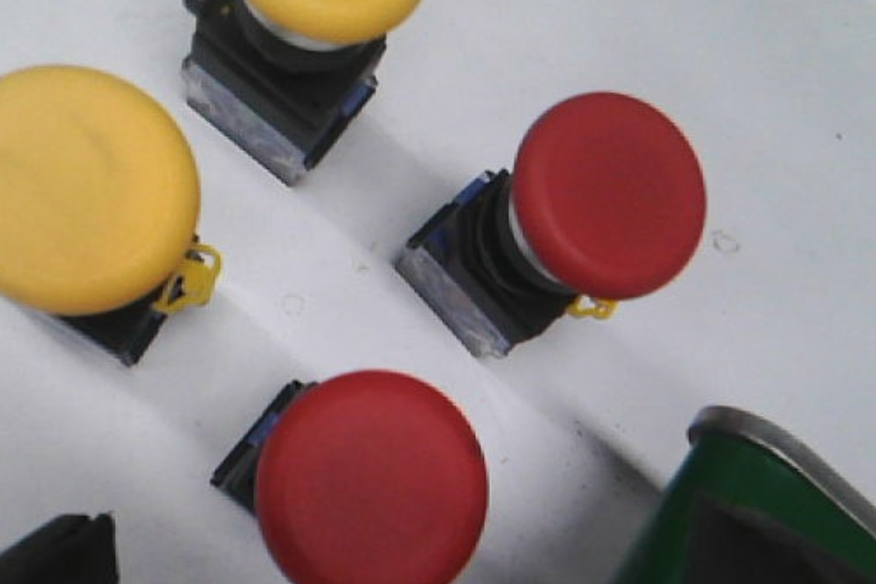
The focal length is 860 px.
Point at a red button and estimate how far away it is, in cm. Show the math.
Pixel: (371, 471)
Edge pixels: (256, 492), (486, 492)
Apparent size = 486 - 256 = 230 px
True size: about 3.8 cm
Depth = focal length * true size / apparent size = 860 * 3.8 / 230 = 14.2 cm
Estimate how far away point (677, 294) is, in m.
0.244
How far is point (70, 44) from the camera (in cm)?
20.5
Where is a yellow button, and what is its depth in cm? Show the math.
Pixel: (63, 172)
Edge pixels: (66, 67), (66, 313)
Apparent size = 313 - 67 = 246 px
True size: about 3.8 cm
Depth = focal length * true size / apparent size = 860 * 3.8 / 246 = 13.3 cm
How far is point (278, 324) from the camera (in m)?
0.211
